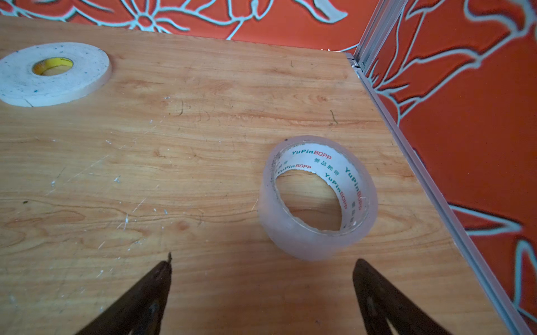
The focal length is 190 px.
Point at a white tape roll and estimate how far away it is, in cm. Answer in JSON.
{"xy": [312, 154], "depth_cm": 18.8}
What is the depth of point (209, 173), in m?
0.197
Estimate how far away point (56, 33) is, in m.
0.309
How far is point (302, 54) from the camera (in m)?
0.382
